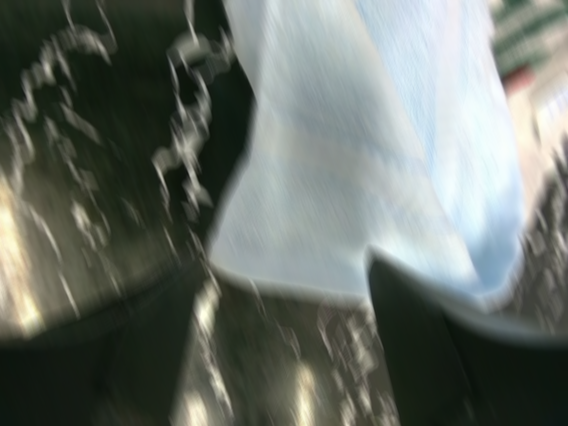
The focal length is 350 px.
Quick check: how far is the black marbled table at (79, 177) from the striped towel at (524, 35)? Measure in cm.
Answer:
24.2 cm
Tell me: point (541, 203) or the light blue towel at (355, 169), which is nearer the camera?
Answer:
the light blue towel at (355, 169)
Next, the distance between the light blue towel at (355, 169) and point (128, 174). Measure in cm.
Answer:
11.1 cm
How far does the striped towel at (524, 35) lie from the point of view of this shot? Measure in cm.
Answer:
18.5 cm
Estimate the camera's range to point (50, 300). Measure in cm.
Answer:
17.5 cm
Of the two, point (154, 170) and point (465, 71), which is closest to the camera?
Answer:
point (465, 71)
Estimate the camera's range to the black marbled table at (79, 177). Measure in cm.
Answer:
16.5 cm
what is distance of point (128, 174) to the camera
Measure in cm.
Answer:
17.2 cm
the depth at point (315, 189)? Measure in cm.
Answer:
14.7 cm
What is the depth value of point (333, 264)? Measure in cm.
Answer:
15.8 cm
